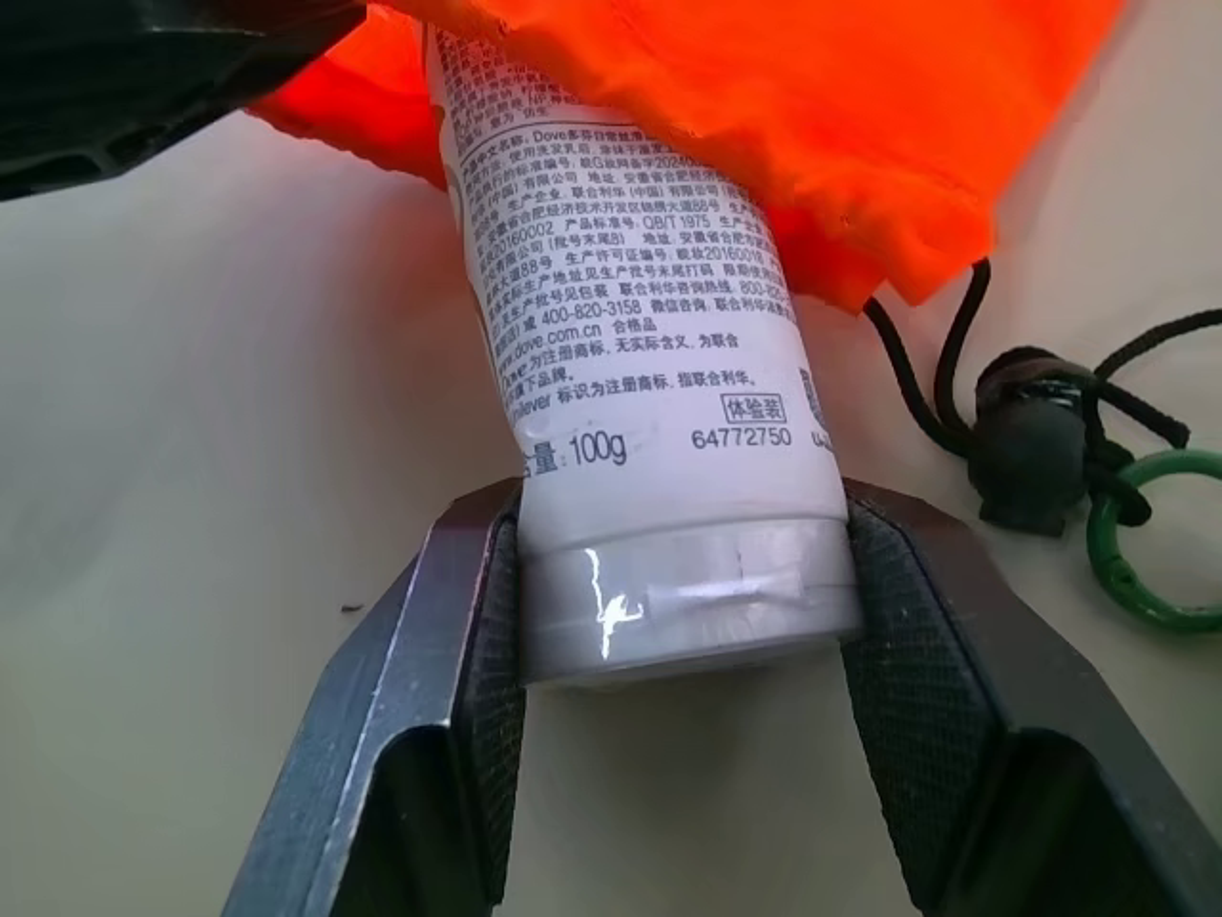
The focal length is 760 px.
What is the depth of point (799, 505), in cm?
7.7
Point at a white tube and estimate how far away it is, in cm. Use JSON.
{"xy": [631, 365], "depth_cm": 8.0}
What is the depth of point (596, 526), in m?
0.076
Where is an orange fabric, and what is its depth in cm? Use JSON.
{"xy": [802, 115], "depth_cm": 10.1}
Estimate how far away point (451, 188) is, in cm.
10.3
